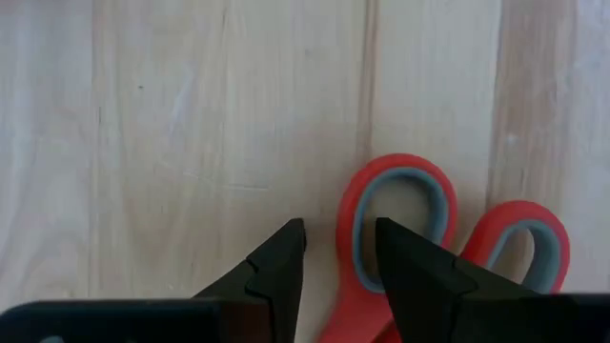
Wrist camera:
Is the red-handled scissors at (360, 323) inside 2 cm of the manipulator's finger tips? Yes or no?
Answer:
No.
